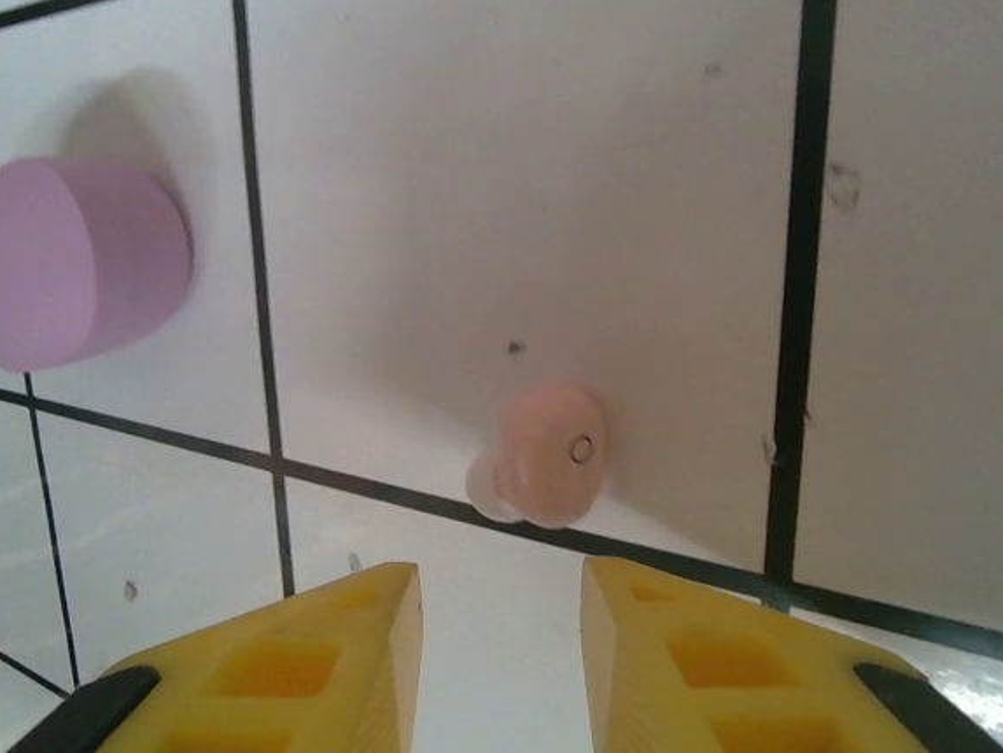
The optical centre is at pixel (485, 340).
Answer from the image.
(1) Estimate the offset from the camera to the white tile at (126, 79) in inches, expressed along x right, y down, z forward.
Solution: -3.1, -2.2, 5.9
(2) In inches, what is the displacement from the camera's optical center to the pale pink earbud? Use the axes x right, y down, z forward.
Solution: 0.3, 0.8, 4.0
